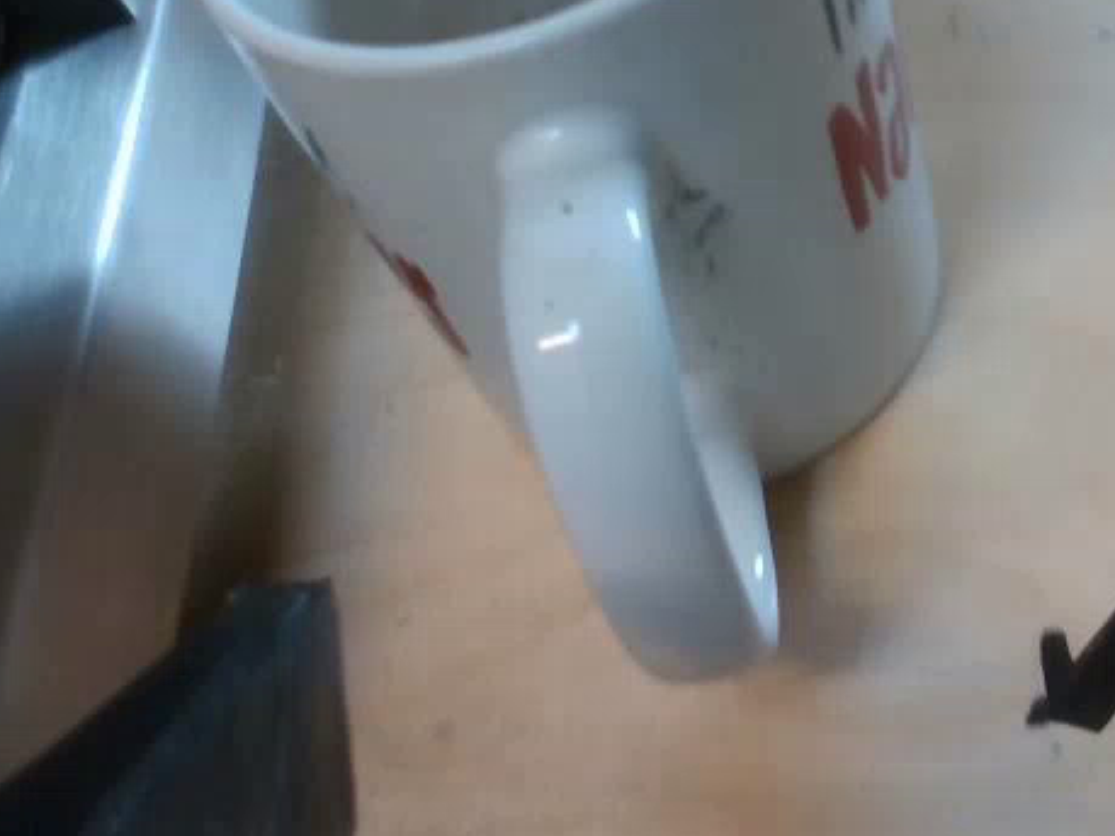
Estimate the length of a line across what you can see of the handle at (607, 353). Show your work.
Real size ≈ 6.7 cm
Edges: (532, 128), (715, 674)
Size in pixels = sqrt((715 - 532)^2 + (674 - 128)^2) = 576 px
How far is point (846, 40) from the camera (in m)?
0.178
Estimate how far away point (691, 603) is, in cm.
16.3
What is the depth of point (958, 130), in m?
0.256
